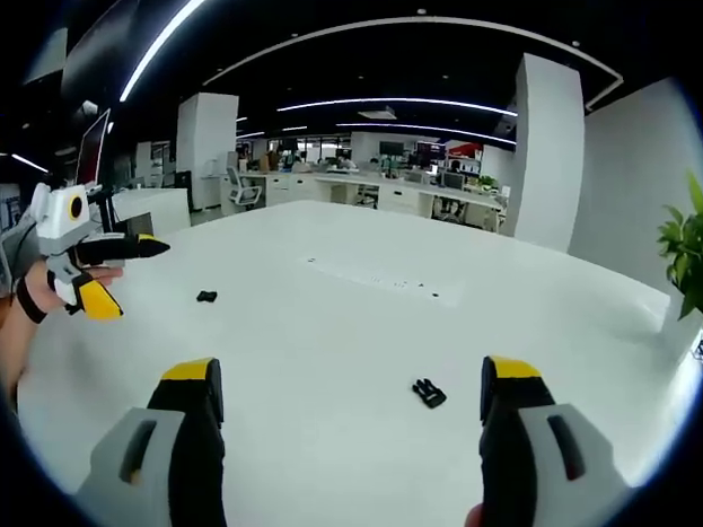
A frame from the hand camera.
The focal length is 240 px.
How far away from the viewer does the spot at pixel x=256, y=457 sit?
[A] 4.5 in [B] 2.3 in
A
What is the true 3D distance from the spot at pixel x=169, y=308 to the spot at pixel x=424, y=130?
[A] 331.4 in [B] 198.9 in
B
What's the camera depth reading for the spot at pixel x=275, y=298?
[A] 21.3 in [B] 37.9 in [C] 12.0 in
C
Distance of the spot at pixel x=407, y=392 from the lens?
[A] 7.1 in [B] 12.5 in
A
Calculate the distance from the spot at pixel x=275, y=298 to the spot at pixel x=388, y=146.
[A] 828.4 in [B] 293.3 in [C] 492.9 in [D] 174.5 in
D
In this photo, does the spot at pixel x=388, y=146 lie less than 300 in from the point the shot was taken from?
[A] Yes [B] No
A
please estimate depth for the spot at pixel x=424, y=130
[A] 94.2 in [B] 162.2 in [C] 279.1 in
B
